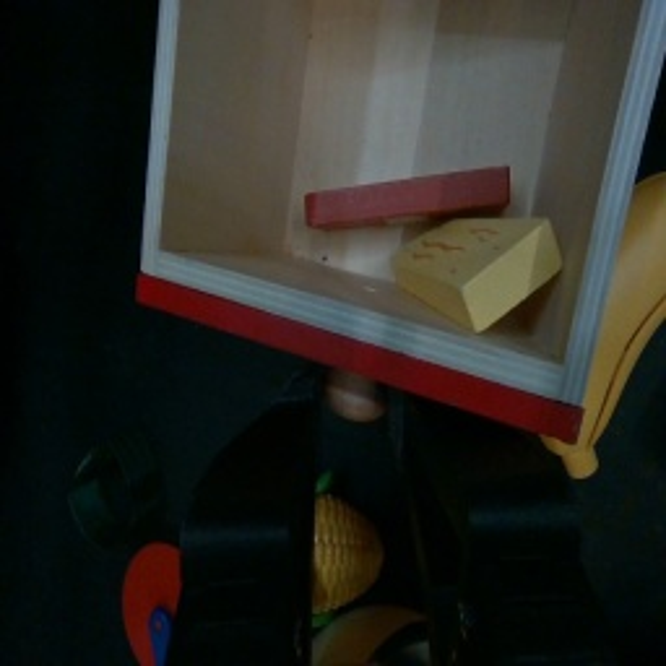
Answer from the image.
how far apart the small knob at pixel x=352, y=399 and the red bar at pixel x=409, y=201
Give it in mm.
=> 52 millimeters.
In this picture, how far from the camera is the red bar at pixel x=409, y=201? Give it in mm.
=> 133 millimeters.
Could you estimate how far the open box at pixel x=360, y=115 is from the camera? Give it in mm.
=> 151 millimeters.
